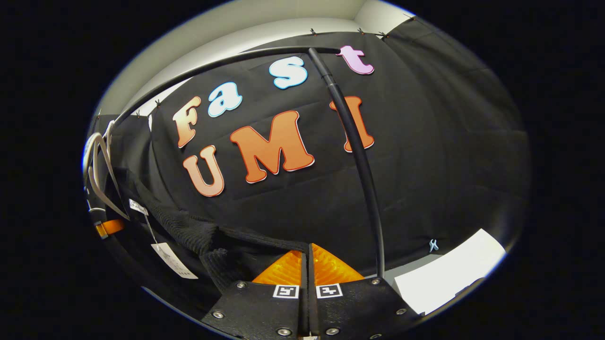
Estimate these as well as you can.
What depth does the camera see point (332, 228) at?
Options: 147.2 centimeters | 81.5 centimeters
81.5 centimeters

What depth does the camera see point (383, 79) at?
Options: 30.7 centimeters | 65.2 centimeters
65.2 centimeters

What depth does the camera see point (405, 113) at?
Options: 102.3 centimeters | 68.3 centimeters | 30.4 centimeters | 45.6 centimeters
68.3 centimeters

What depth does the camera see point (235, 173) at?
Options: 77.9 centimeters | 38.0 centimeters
77.9 centimeters

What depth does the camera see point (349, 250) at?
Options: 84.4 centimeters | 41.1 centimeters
84.4 centimeters

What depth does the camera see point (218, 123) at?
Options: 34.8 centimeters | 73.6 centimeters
73.6 centimeters

